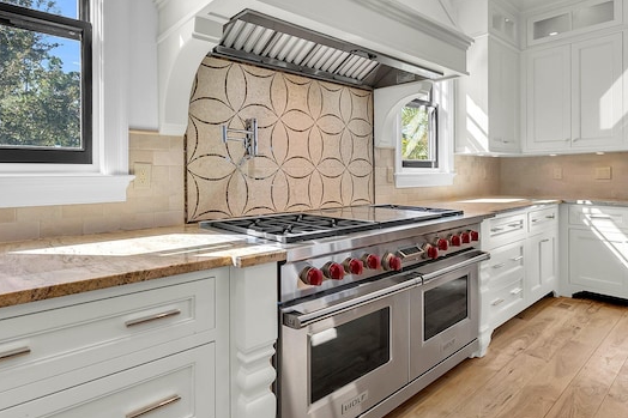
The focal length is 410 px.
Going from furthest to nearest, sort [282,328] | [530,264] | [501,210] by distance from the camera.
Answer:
[530,264], [501,210], [282,328]

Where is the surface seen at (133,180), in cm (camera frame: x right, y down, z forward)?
(-77, -12, 173)

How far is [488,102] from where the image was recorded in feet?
11.5

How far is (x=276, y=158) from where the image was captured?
2.24 meters

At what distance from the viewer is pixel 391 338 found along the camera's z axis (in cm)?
181

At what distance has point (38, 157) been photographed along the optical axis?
154 cm

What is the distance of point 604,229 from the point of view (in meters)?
3.43

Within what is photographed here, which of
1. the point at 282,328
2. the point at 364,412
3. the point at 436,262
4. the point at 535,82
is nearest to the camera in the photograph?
the point at 282,328

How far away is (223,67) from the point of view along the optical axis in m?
1.97

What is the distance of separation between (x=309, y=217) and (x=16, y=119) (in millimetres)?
1296

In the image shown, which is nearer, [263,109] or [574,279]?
[263,109]

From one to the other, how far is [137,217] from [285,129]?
94 cm

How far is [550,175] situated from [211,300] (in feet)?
13.3

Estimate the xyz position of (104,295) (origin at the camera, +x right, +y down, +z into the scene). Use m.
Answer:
(-0.52, 0.21, 1.02)

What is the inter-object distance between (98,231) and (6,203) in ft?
1.08

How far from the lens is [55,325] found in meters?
0.95

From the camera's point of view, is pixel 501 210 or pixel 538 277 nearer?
pixel 501 210

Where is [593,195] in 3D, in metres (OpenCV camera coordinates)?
(2.64, -0.13, 3.95)

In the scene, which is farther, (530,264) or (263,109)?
(530,264)

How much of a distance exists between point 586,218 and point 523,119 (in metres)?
1.07

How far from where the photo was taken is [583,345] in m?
2.68

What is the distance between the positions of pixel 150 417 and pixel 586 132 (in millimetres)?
3934

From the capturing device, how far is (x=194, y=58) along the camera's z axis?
5.34 feet
